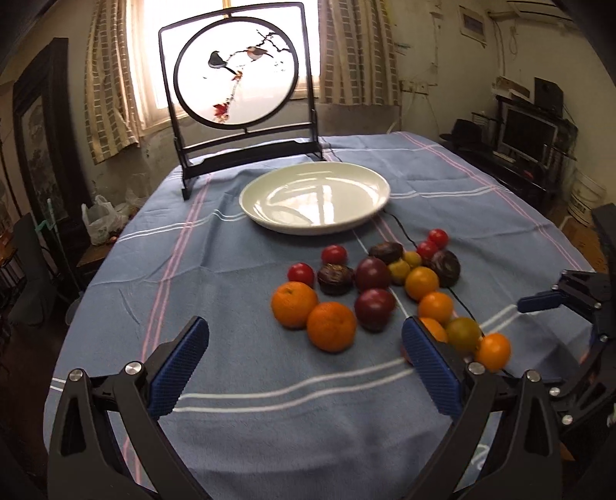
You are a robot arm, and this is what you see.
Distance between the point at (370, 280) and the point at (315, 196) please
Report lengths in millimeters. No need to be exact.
~234 mm
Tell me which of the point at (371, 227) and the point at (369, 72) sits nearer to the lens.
Pretty sure it's the point at (371, 227).
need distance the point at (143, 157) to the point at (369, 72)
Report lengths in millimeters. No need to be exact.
1286 mm
